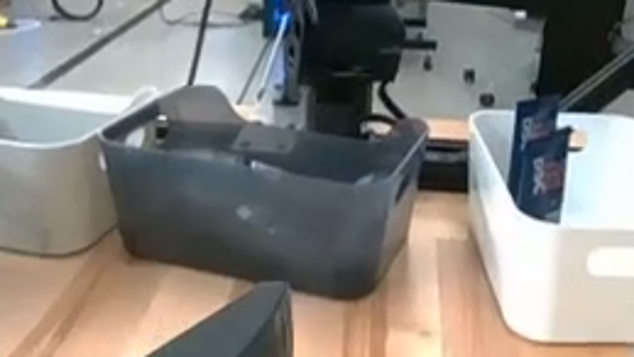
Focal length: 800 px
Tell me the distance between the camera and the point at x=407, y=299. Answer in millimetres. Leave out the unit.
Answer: 499
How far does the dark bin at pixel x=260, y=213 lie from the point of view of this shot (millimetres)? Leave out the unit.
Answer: 492
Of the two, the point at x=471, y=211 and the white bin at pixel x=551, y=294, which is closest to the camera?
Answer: white bin at pixel x=551, y=294
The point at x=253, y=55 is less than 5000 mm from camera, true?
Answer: yes
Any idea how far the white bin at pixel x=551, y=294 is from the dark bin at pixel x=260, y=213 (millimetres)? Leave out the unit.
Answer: 180
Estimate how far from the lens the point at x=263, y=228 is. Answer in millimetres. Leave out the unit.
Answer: 495
